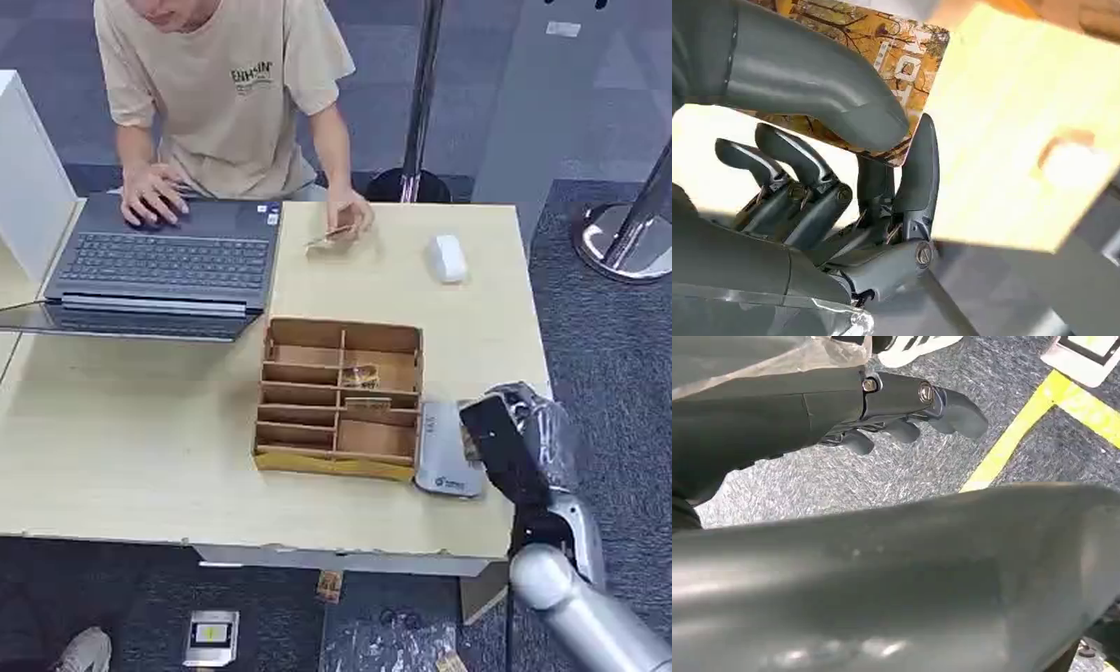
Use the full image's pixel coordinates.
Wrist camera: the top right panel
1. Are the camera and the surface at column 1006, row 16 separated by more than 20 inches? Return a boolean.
False
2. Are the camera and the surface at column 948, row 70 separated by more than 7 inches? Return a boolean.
True
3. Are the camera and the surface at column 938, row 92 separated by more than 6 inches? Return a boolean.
True
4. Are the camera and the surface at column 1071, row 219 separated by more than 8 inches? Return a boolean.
True
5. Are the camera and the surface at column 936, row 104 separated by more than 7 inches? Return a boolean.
True
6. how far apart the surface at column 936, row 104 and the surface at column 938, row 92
The surface at column 936, row 104 and the surface at column 938, row 92 are 0.9 centimeters apart.
